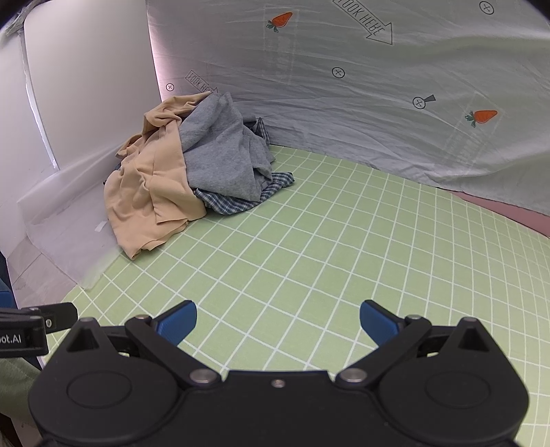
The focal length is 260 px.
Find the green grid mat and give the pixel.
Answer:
(343, 240)

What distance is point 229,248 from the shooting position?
14.59 inches

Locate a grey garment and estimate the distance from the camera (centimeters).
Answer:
(223, 151), 41.9 centimeters

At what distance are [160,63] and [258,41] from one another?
35.4cm

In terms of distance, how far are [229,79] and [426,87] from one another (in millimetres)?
495

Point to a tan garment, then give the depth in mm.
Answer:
[147, 196], 378 mm

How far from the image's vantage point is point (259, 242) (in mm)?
377

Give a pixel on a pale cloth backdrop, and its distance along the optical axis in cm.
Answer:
[378,103], 46.5 cm

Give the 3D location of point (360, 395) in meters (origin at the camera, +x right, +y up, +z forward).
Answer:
(0.018, -0.035, 0.048)

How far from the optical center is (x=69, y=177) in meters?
0.477

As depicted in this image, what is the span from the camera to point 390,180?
50.0 centimetres

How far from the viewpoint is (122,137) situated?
583 millimetres

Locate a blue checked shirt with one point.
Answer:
[241, 203]

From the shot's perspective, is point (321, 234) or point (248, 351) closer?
point (248, 351)

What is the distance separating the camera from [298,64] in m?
0.488

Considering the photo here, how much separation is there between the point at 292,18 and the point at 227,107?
0.818ft

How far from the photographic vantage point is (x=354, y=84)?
0.465 meters

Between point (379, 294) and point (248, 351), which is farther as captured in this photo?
point (379, 294)

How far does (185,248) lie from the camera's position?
1.220 ft

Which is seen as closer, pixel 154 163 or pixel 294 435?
pixel 294 435

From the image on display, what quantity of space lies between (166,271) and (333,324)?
237 mm

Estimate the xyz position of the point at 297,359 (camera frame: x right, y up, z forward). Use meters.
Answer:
(0.017, -0.127, 0.250)
